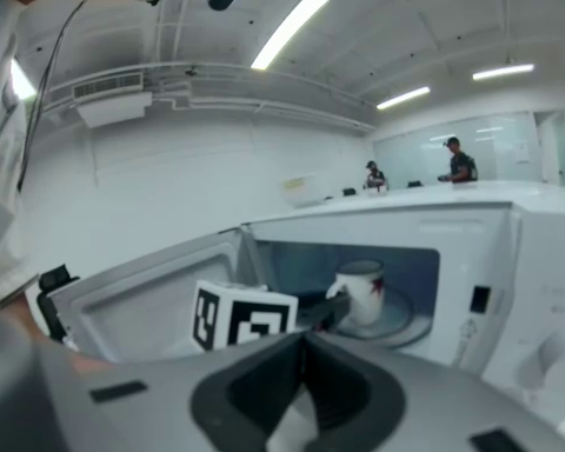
* **depth to the cup:** 223 millimetres
